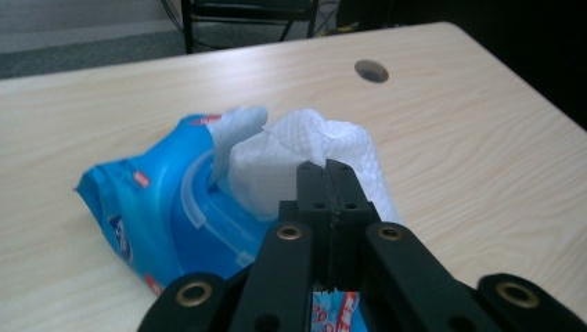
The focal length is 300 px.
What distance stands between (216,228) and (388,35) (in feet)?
1.411

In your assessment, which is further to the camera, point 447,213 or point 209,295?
point 447,213

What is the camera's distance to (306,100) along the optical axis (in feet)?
1.159

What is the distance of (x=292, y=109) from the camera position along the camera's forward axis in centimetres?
34.0

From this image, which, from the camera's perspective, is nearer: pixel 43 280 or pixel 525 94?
pixel 43 280

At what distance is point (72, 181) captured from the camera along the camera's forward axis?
24.6 cm

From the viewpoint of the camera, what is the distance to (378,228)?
0.073 metres

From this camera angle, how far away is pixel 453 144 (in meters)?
0.358

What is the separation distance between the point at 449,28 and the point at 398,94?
0.811 ft

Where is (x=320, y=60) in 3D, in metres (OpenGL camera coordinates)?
(0.036, 0.143, -0.405)

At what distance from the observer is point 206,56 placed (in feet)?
1.200

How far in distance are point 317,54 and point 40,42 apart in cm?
146.2

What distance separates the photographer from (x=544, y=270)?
0.282 metres

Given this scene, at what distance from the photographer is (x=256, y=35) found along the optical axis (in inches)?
60.99

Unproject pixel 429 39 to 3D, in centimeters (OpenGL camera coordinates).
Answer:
(22.5, 21.0, -49.4)

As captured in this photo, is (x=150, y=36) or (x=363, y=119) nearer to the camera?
(x=363, y=119)

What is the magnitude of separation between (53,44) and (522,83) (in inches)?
66.59

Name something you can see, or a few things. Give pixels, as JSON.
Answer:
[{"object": "white wipe", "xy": [305, 148]}]
